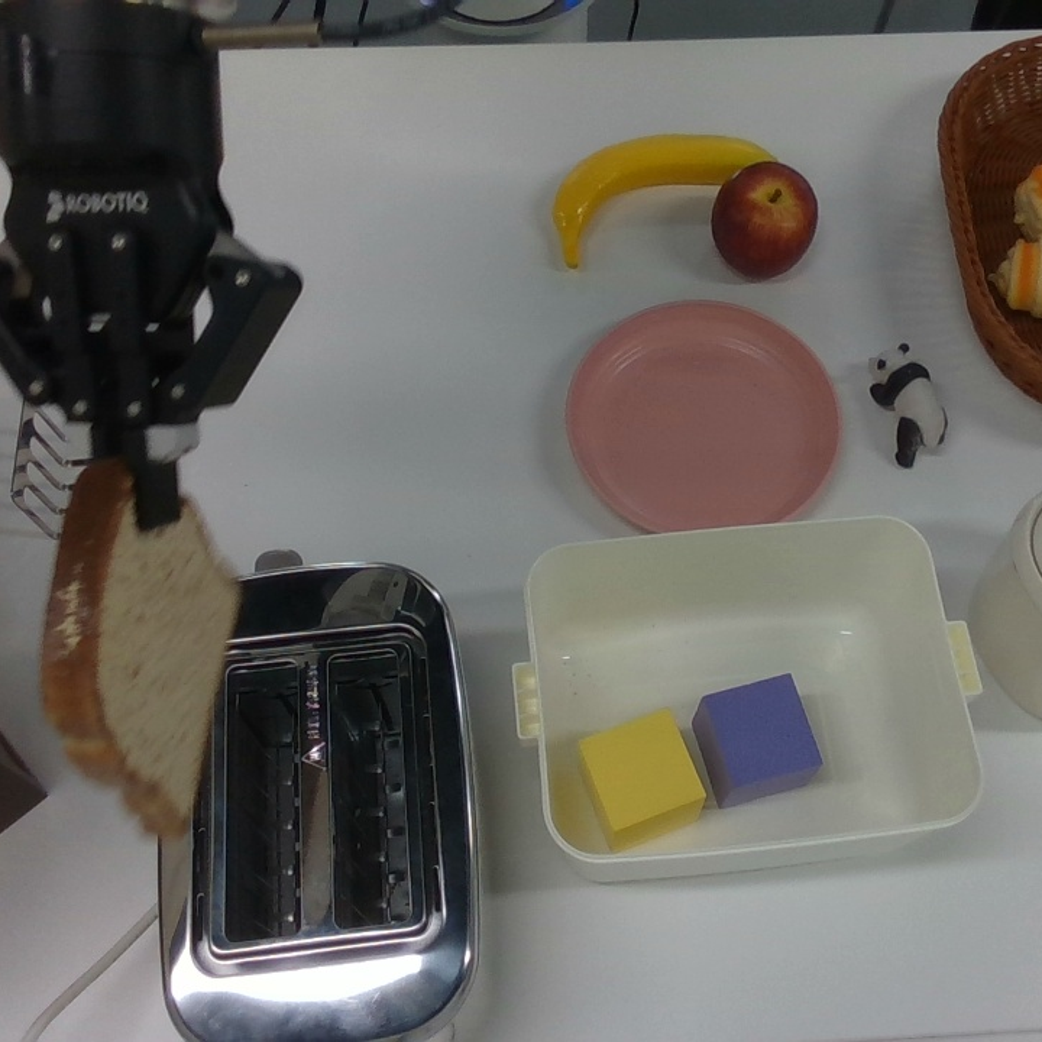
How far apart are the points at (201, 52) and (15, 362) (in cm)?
12.7
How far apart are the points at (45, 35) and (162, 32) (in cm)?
3.5
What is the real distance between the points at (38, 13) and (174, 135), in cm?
5.2
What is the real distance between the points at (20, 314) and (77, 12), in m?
0.114
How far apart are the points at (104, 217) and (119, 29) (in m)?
0.063
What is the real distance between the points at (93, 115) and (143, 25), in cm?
3.3
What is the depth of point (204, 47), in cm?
43.7
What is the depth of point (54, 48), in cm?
40.7
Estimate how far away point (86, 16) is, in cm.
40.5
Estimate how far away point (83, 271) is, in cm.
44.5
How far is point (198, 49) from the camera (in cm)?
43.6
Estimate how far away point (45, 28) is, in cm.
40.6
